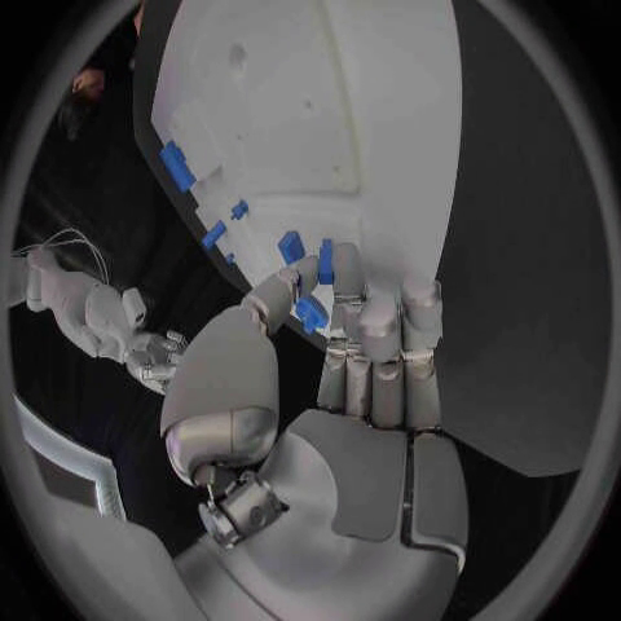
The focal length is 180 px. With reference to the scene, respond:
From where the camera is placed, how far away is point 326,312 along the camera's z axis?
236 mm

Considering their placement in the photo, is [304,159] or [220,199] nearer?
[304,159]

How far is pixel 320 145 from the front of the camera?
80mm

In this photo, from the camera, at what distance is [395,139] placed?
6.3cm

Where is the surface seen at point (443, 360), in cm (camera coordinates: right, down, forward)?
(14.1, 4.3, 15.9)

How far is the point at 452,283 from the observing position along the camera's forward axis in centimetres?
10.1

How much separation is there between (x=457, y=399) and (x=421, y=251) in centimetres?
20.3

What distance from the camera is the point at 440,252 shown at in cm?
8.7

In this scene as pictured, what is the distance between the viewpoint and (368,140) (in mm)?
71

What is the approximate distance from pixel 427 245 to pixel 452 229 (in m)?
0.017

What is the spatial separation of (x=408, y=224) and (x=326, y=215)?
5.5 cm

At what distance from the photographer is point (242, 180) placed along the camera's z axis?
0.152 metres

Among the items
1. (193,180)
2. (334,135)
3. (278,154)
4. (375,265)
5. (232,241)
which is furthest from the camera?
(232,241)

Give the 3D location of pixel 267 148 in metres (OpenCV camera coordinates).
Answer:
(-0.032, -0.089, 0.099)

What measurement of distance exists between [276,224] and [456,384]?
0.254 meters

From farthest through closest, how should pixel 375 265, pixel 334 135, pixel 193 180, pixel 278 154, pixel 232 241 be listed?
pixel 232 241
pixel 193 180
pixel 375 265
pixel 278 154
pixel 334 135

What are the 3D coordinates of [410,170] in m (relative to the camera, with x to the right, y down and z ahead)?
(0.048, -0.055, 0.069)

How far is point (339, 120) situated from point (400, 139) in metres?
0.029

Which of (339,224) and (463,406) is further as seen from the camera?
(463,406)

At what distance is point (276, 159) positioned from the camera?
0.338 feet

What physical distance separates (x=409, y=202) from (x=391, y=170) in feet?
0.056

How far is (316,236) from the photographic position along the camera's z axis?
0.447ft

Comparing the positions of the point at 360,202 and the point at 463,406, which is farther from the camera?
the point at 463,406
